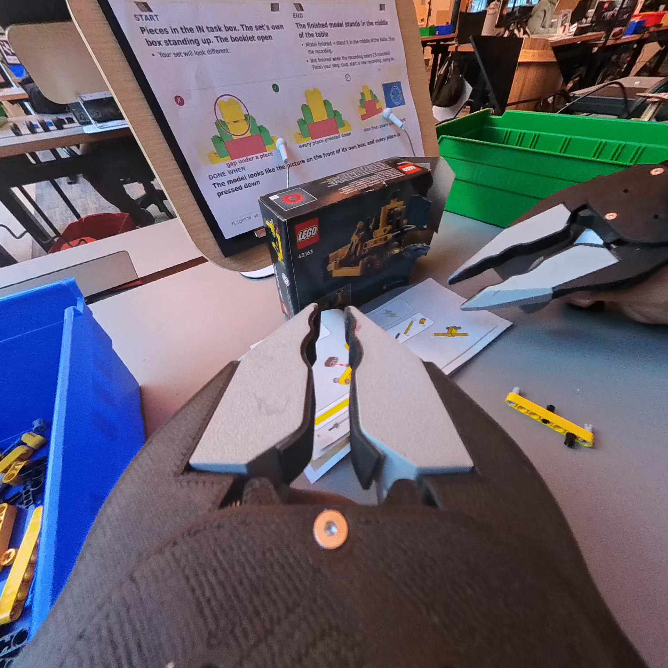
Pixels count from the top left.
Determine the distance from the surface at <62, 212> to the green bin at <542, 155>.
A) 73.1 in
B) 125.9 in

B) 125.9 in

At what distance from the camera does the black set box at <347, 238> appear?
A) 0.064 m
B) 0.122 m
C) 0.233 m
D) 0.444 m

C) 0.233 m

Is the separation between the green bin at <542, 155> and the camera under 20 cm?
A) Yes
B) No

B) No

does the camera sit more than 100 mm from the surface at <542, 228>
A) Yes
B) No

A) Yes

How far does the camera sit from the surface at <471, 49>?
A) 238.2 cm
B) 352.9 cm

A) 238.2 cm

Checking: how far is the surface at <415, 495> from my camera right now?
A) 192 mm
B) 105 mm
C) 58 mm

C) 58 mm

